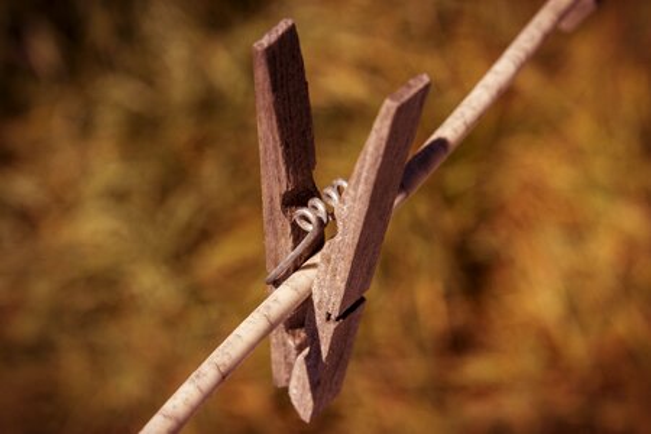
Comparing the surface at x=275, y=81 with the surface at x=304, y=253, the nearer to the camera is the surface at x=275, y=81.
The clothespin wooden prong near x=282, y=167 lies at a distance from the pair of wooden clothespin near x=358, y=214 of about two centimetres.
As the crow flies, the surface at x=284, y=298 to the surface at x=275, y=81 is four centimetres.
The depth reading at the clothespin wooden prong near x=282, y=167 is nineteen centimetres.
